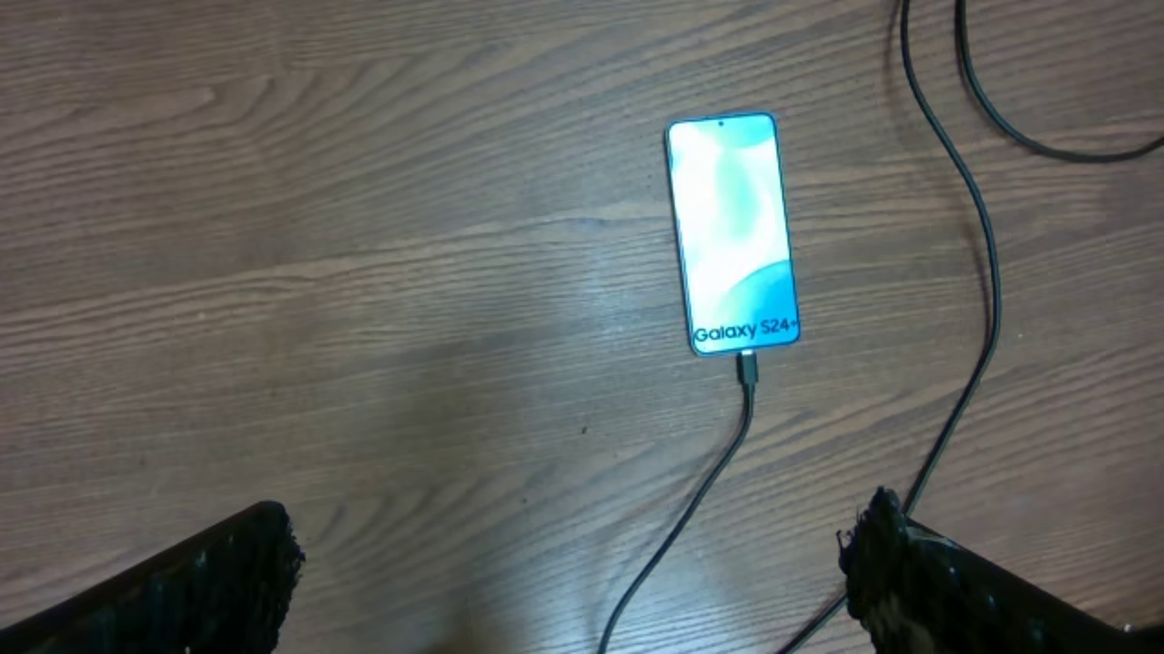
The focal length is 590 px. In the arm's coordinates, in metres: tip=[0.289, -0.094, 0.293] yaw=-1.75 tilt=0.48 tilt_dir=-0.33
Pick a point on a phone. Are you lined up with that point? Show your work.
Phone: at (721, 146)
Where the gripper would land: (544, 386)
Offset right in the picture ≈ 0.116 m
Offset up in the picture ≈ 0.163 m
Picture right, in the arm's axes = (cos(yaw), sin(yaw)) = (cos(-1.75), sin(-1.75)) = (-0.178, -0.984)
Picture up, in the arm's axes = (-sin(yaw), cos(yaw)) = (0.984, -0.178)
Move = offset right × picture right + offset up × picture up = 0.116 × (-0.178, -0.984) + 0.163 × (0.984, -0.178) = (0.140, -0.143) m
Target = tip + move = (0.289, -0.094) + (0.140, -0.143) = (0.429, -0.237) m
Distance to move = √(0.140² + (-0.143)²) = 0.200 m
Lined up (within 0.02 m)? 0.200 ≥ 0.02, so no
